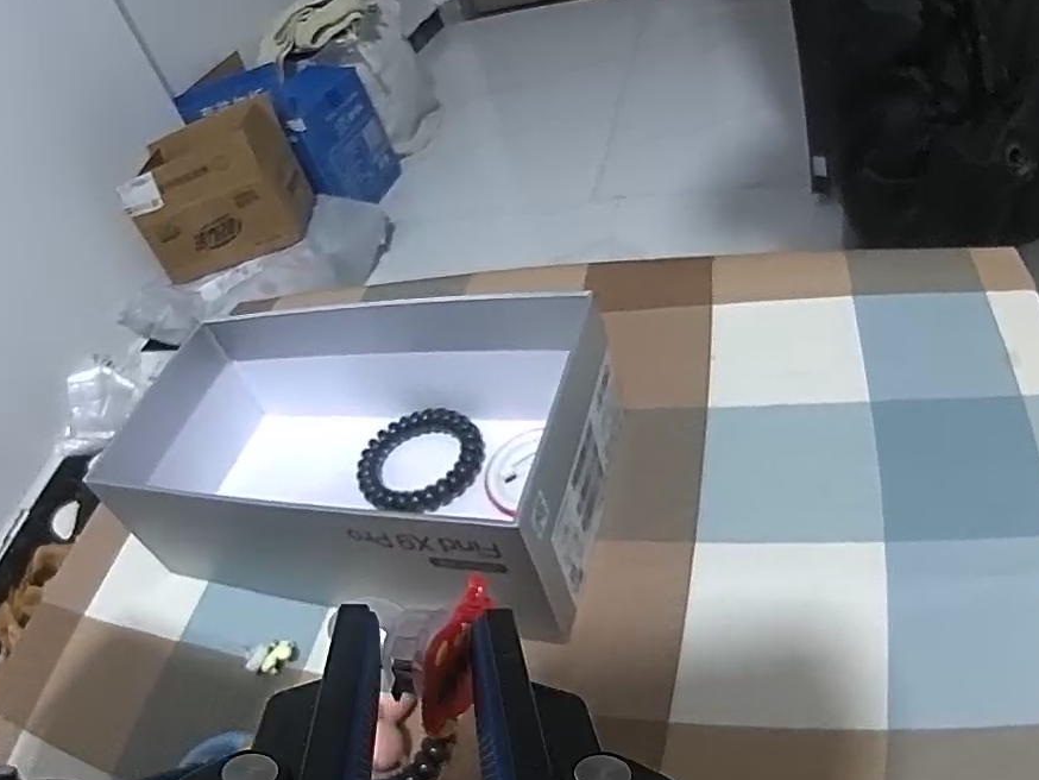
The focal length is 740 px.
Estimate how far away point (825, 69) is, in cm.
41.1
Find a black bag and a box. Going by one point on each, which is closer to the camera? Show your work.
Black bag: at (932, 2), depth: about 28.0 cm
Box: at (232, 464), depth: about 33.6 cm
Comparison: 28.0 < 33.6
Closer to the camera: black bag
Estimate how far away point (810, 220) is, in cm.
95.2
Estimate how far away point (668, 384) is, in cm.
27.7
